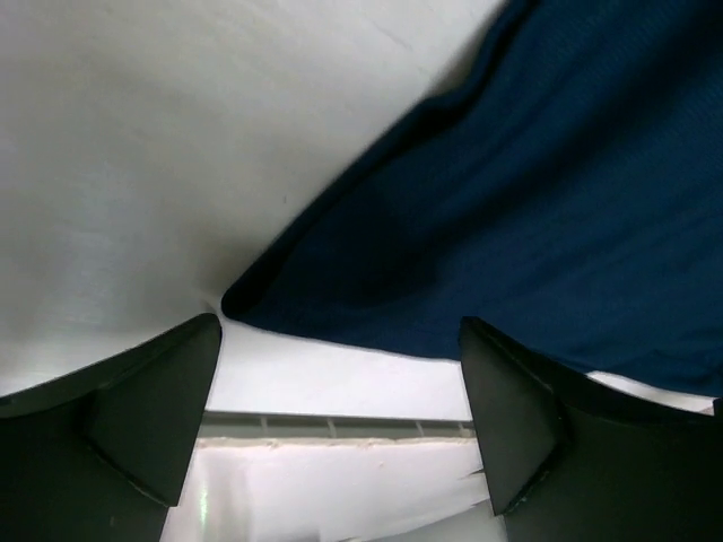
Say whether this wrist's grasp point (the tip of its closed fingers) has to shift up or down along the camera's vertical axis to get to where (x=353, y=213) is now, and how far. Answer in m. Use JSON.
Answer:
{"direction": "up", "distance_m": 0.034}

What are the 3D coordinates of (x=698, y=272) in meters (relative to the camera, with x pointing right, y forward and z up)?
(0.167, 0.212, 0.001)

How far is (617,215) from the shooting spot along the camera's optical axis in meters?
0.154

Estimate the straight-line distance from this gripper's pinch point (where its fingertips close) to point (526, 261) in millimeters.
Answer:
74

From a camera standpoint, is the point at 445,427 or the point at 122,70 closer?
the point at 122,70

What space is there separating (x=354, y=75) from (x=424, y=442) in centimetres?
32.0

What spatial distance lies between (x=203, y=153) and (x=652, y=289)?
21.4 centimetres

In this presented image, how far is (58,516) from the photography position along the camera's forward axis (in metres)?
0.073

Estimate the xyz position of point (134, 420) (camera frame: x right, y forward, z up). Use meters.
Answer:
(-0.047, 0.094, -0.031)

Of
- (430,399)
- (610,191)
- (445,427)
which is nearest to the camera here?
(610,191)

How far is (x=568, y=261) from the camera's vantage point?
0.560 feet

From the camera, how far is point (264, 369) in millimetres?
193

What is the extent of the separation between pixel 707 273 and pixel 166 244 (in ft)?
0.796

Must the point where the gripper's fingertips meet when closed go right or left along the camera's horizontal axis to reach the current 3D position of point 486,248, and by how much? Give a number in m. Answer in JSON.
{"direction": "right", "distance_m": 0.050}

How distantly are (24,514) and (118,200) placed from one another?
2.57 inches

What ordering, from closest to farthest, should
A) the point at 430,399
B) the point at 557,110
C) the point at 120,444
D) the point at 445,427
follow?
1. the point at 120,444
2. the point at 557,110
3. the point at 430,399
4. the point at 445,427

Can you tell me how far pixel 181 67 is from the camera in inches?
3.26

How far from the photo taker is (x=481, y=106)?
0.103 m

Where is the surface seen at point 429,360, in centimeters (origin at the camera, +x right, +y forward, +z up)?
(3.9, 22.7, -4.4)

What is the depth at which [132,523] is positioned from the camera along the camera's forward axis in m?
0.094

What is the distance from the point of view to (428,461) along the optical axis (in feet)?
1.354

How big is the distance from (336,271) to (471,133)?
0.059 m

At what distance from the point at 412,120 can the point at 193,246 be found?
0.067 meters

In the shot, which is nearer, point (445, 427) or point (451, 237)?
point (451, 237)

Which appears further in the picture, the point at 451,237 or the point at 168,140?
the point at 451,237

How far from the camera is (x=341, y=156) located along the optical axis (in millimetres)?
109

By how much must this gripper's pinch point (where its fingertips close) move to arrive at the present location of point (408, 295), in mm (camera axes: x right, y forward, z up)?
(25, 12, 10)
